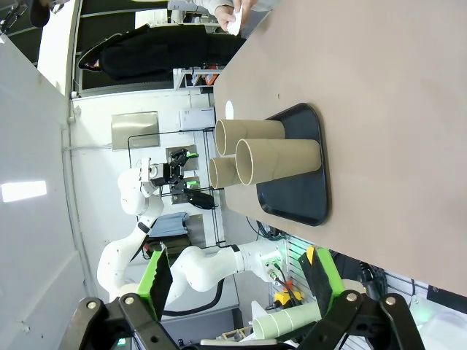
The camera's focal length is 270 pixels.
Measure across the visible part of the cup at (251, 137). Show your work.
Actual size ≈ 16.8 cm
Edge pixels: (215, 137), (284, 137)
Apparent size = 284 − 215 = 69 px
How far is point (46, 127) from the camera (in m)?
2.906
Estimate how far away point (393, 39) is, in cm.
29.3
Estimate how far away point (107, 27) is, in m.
3.938
